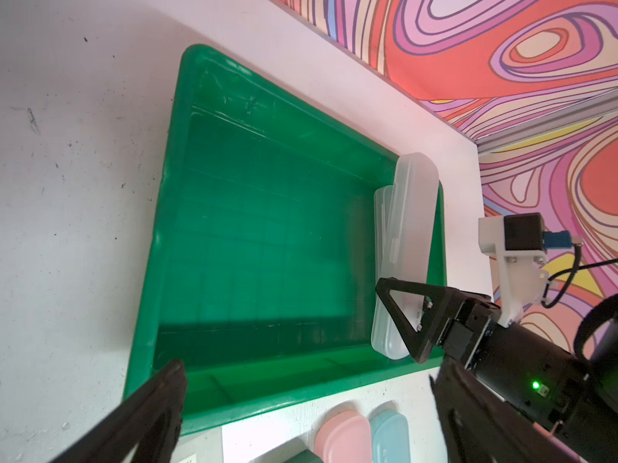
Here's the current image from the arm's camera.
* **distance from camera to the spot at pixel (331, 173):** 0.331 m.
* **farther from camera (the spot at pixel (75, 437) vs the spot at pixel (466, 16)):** The spot at pixel (466, 16).
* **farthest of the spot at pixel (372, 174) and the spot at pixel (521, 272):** The spot at pixel (372, 174).
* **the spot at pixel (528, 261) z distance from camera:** 0.227 m.
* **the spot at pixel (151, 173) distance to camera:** 0.214 m.
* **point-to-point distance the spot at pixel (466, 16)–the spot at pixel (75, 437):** 0.611 m.
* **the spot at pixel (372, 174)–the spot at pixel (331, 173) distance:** 0.063 m.
